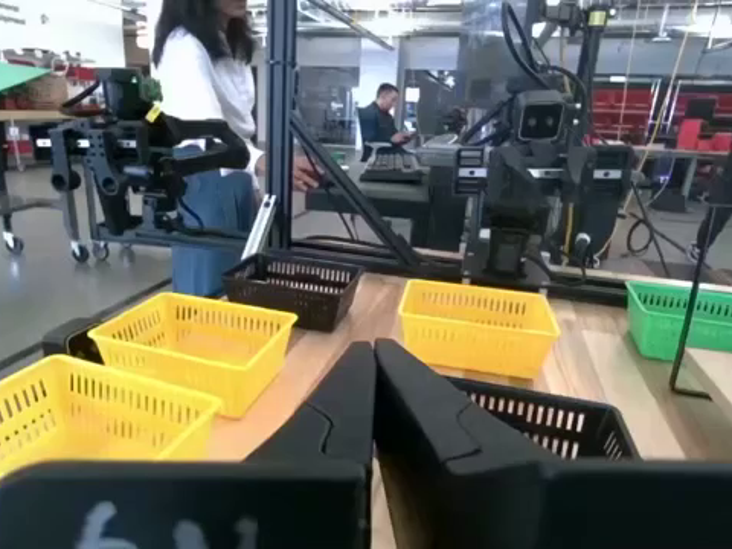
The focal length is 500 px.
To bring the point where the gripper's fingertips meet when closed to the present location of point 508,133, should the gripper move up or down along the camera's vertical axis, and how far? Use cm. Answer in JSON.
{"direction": "up", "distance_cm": 17.9}

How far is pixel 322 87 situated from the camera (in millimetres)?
3440

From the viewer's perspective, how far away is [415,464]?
0.241 feet

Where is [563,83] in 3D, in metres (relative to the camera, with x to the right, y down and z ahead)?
(0.223, -0.218, 0.581)

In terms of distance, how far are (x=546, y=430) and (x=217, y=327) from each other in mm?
354

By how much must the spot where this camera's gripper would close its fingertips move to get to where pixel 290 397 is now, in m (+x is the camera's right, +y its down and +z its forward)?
(-0.075, 0.100, 0.366)

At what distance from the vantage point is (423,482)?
0.232ft

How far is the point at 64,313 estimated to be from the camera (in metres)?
2.141

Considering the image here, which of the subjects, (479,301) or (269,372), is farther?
(479,301)

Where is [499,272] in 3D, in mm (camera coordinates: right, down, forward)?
(189, -3, 728)

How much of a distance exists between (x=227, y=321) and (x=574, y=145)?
1.404 feet

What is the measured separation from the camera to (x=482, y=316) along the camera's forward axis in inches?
23.69

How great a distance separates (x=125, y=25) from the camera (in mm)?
3619

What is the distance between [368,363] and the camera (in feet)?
0.297

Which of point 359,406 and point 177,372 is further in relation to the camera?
point 177,372

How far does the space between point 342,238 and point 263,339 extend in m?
0.430

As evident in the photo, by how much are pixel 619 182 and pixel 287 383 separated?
417 mm

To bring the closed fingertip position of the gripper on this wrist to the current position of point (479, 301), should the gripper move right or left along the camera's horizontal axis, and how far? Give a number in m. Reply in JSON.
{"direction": "right", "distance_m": 0.131}

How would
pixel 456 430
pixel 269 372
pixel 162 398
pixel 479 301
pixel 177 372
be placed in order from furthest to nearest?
pixel 479 301 → pixel 269 372 → pixel 177 372 → pixel 162 398 → pixel 456 430

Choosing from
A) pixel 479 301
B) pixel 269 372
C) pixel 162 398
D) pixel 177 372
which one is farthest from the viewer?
pixel 479 301

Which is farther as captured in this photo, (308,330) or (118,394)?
(308,330)

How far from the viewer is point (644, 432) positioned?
1.325 ft

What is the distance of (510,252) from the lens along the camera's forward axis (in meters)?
0.718

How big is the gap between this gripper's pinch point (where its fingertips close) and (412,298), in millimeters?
499

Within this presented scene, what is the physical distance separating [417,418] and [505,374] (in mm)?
475

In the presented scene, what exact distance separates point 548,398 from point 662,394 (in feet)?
0.525

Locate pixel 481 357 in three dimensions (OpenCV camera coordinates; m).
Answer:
(0.116, 0.085, 0.517)
